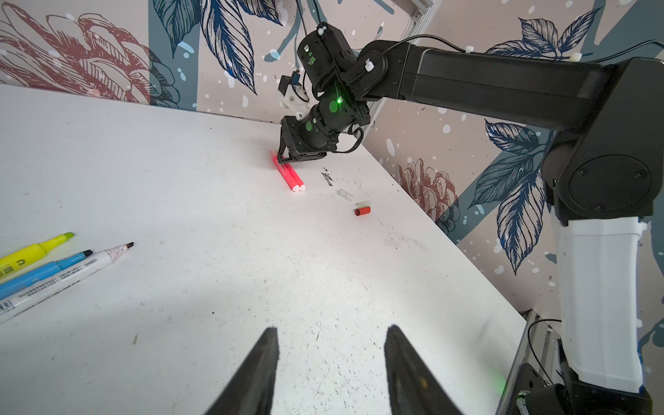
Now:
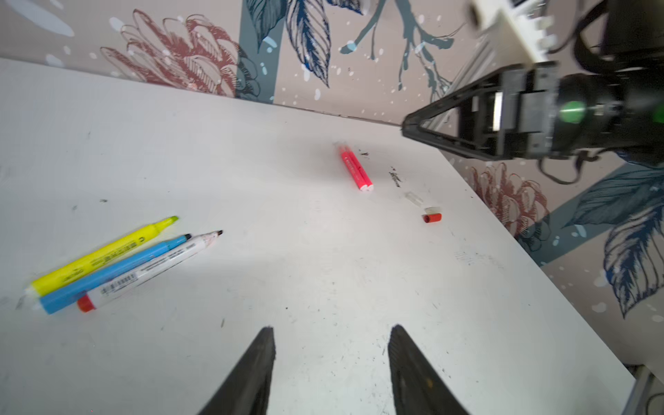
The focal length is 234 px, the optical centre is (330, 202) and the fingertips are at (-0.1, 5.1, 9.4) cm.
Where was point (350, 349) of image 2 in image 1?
[283, 341]
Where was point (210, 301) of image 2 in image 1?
[119, 318]
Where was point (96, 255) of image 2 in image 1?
out of view
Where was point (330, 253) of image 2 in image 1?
[261, 253]
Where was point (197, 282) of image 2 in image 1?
[101, 300]
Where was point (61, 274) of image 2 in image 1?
out of view
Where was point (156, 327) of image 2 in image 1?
[45, 356]
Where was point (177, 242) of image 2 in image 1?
[73, 260]
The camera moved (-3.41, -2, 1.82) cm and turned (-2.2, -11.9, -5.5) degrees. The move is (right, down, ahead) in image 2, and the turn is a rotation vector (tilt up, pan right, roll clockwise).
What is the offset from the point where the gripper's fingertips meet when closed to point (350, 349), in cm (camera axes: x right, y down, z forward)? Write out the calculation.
In image 1: (283, 341)
Lens distortion: small
Without the rotation = (283, 341) rotated by (2.2, 11.9, 5.5) degrees = (321, 323)
Shift in x = 321 - 350 = -29 px
Pixels from centre = 321 - 330 = -9 px
Depth = (focal length × move right - pixels from centre × move ahead) / shift = (234 × (-3.41) - (-9) × 1.82) / (-29) = (-797.94 - (-16.38)) / (-29) = -781.56 / (-29) = 27.0 cm
Right of the camera ≈ 2.3 cm
Down from the camera ≈ 15.9 cm
From the fingertips = (right, down, depth) - fingertips = (2.3, 15.9, 27.0) - (-0.1, 5.1, 9.4) = (2.4, 10.8, 17.6) cm
Between the fingers? no
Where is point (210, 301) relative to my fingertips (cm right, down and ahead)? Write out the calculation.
In image 1: (119, 318)
Lens distortion: small
Without the rotation = (119, 318) rotated by (2.2, 11.9, 5.5) degrees = (189, 276)
Shift in y = 276 - 301 = -25 px
Pixels from centre = 276 - 202 = 74 px
Depth = (focal length × move down - pixels from centre × move ahead) / shift = (234 × (-2) - 74 × 1.82) / (-25) = (-468 - 134.68) / (-25) = -602.68 / (-25) = 24.1 cm
Right of the camera ≈ -12.4 cm
Down from the camera ≈ 9.5 cm
From the fingertips = (right, down, depth) - fingertips = (-12.4, 9.5, 24.1) - (-0.1, 5.1, 9.4) = (-12.3, 4.4, 14.7) cm
Between the fingers? no
